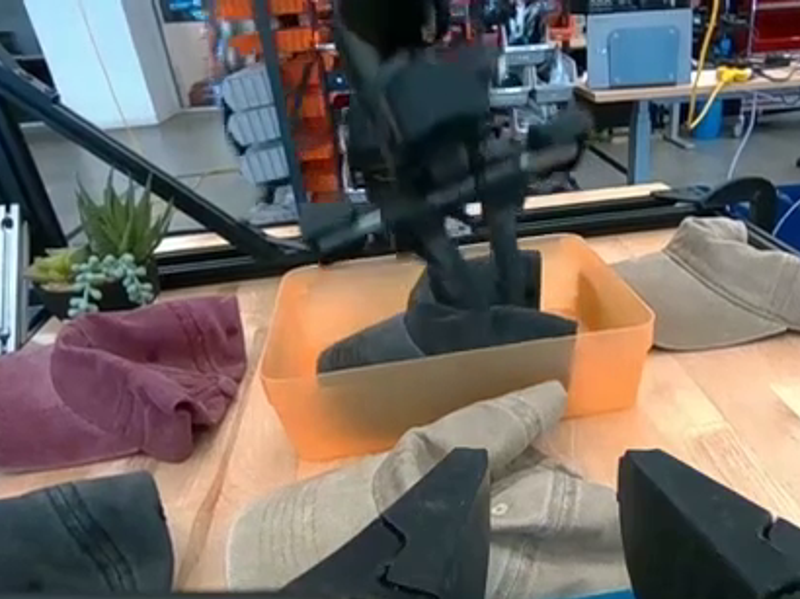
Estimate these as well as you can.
Should the robot move its gripper left or right to get away from the tan hat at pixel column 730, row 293?

left

Would the orange plastic bin at pixel column 348, row 410 be too far away for the gripper fingertips to reach if they can move at most 700 mm in a straight line?

No.

with the orange plastic bin at pixel column 348, row 410 as reference, is the tan hat up or down in the image

up

